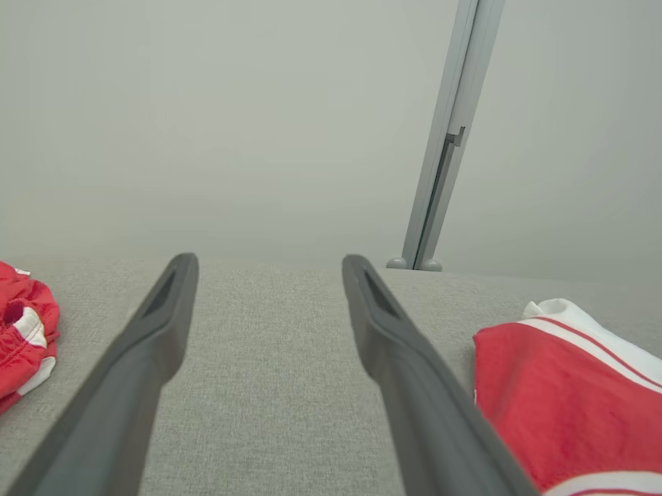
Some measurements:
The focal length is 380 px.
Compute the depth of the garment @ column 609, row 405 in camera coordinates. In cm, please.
22.8 centimeters
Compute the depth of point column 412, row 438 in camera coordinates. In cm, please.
6.5 centimeters
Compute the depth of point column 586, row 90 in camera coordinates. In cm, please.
66.9 centimeters
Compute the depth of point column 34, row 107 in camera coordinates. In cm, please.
57.6 centimeters
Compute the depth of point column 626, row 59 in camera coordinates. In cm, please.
65.3 centimeters
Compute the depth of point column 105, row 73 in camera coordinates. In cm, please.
57.0 centimeters
